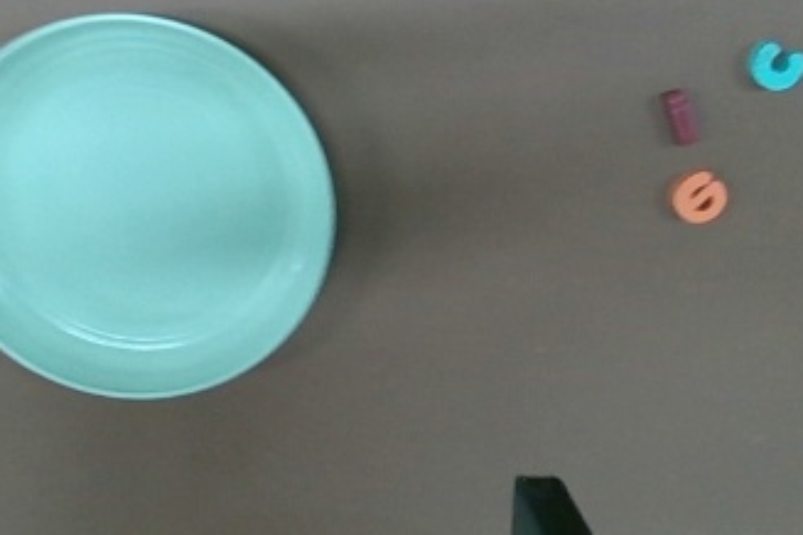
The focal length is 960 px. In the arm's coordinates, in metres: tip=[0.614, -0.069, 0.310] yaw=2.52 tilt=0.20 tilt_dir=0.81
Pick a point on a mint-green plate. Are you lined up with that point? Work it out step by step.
Mint-green plate: pixel (131, 202)
Going straight down, the gripper lands at: (289, 91)
Error right in the image ≈ -0.081 m
Error up in the image ≈ -0.059 m
Image right, in the arm's axes = (cos(yaw), sin(yaw)) = (cos(2.52), sin(2.52)) = (-0.813, 0.582)
Image up, in the arm's axes = (-sin(yaw), cos(yaw)) = (-0.582, -0.813)
Move = error right × image right + error up × image up = -0.081 × (-0.813, 0.582) + (-0.059) × (-0.582, -0.813) = (0.100, 0.001) m
Goal = tip + move = (0.614, -0.069) + (0.100, 0.001) = (0.714, -0.068) m
Length of the move = √(0.100² + 0.001²) = 0.100 m
Lined up (within 0.02 m)? 0.100 ≥ 0.02, so no
